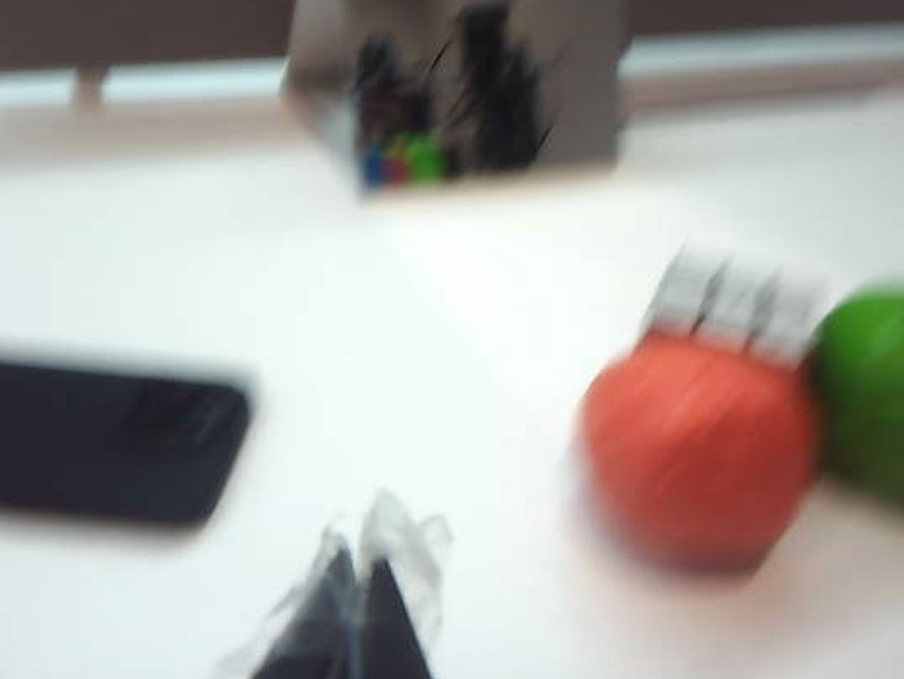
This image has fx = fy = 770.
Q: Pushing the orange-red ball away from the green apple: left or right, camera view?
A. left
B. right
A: A. left
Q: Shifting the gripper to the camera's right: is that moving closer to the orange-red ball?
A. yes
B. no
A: A. yes
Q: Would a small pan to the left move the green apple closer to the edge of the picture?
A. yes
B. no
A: A. yes
